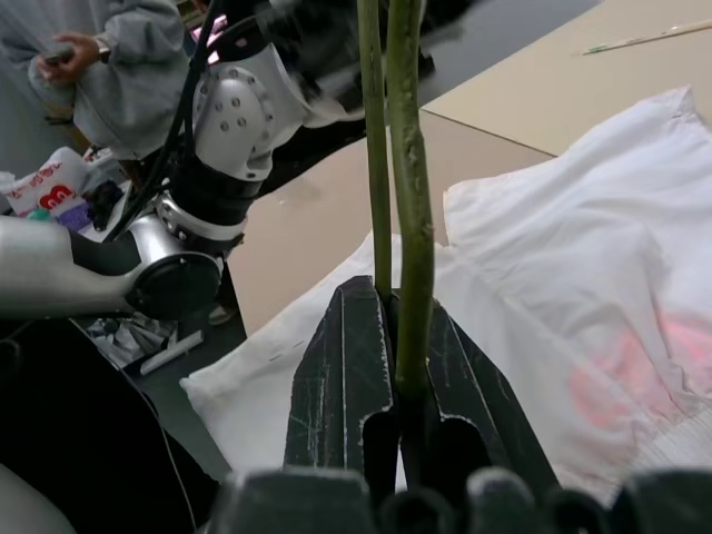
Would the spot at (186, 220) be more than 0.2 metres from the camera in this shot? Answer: yep
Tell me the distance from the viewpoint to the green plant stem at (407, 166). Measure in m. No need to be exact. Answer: I'd estimate 0.06 metres.
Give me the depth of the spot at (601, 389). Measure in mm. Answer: I'd say 250 millimetres.
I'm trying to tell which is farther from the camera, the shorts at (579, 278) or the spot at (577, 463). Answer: The shorts at (579, 278), it's more distant.
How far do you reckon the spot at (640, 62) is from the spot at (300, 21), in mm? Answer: Roughly 541 millimetres.
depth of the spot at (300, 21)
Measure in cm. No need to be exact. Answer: Looks like 22 centimetres.
